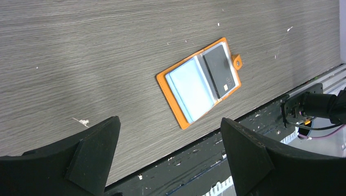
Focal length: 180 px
The holder at (175,107) to point (284,101), how far?
=> 317 mm
Point (300,80) to point (57,73), how far?
=> 558 mm
Point (53,164) to point (37,89), how far?
=> 180 mm
Point (90,61) to point (230,162), how far?
=> 202 mm
Which is closer to where the photo was taken from, the holder at (175,107) or point (230,162)?
=> Point (230,162)
camera to point (53,164) distance pls
=> 66 mm
